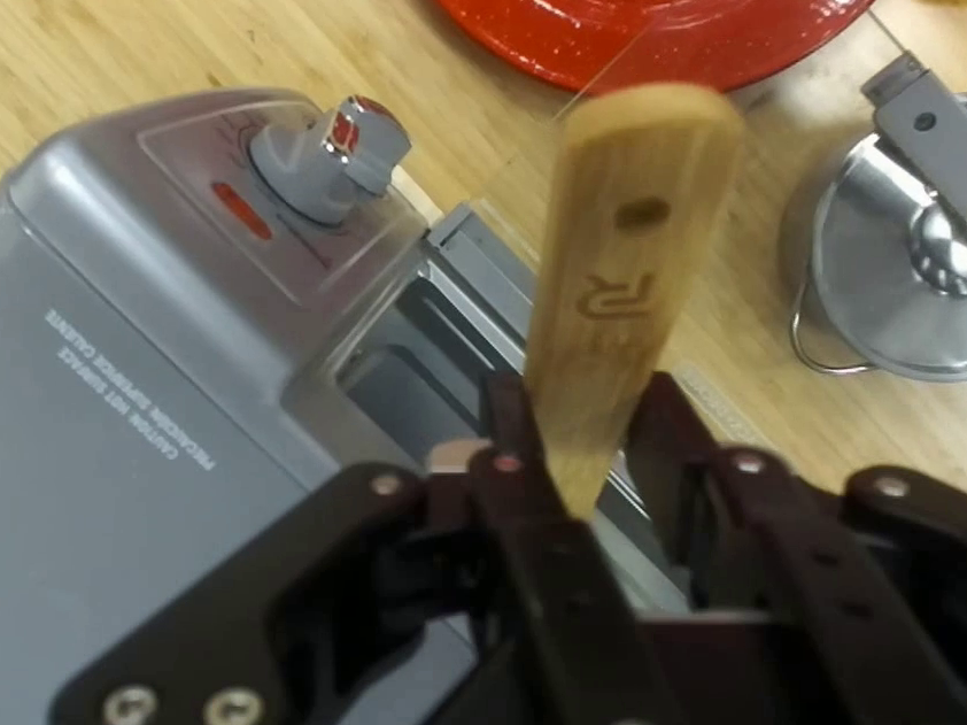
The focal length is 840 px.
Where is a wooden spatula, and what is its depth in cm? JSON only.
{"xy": [649, 147], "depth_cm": 11.9}
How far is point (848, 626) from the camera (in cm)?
8.5
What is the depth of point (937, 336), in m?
0.364
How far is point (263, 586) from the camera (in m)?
0.097
